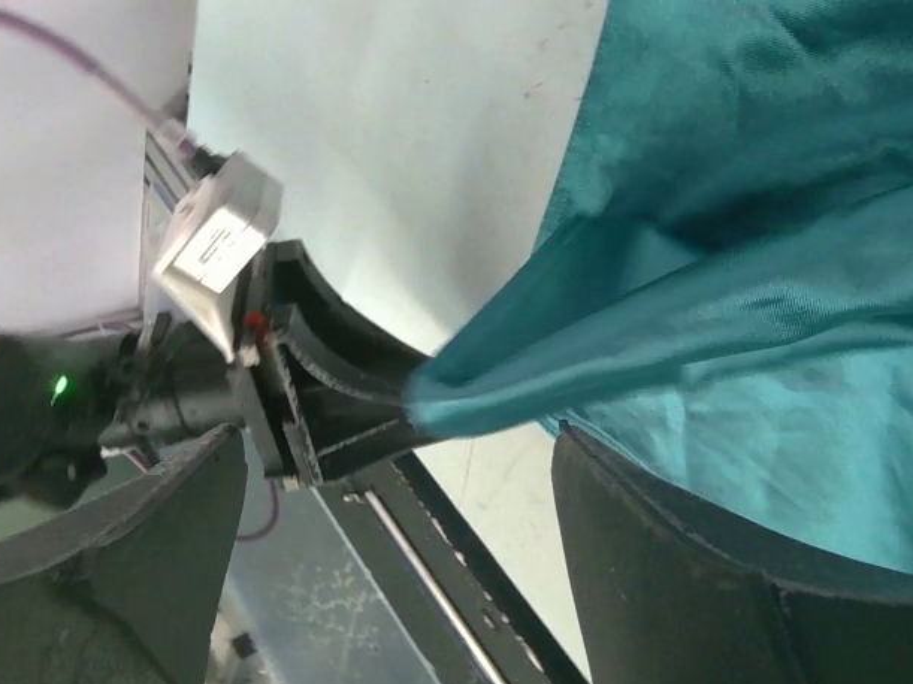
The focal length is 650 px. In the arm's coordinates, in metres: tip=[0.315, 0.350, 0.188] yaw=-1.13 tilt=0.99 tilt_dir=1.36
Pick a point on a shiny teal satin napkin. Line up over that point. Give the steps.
Shiny teal satin napkin: pixel (761, 314)
Spot straight below the gripper: (579, 363)
Error right in the picture ≈ 0.034 m
Error up in the picture ≈ 0.016 m
Picture right, in the arm's axes = (cos(yaw), sin(yaw)) = (cos(-1.13), sin(-1.13)) = (0.427, -0.904)
Picture up, in the arm's axes = (-sin(yaw), cos(yaw)) = (0.904, 0.427)
Move = error right * picture right + error up * picture up = 0.034 * (0.427, -0.904) + 0.016 * (0.904, 0.427) = (0.029, -0.024) m
Target = tip + move = (0.315, 0.350) + (0.029, -0.024) = (0.344, 0.326) m
Distance to move = sqrt(0.029^2 + (-0.024)^2) = 0.038 m
Already lined up (within 0.02 m)? 0.038 >= 0.02, so no
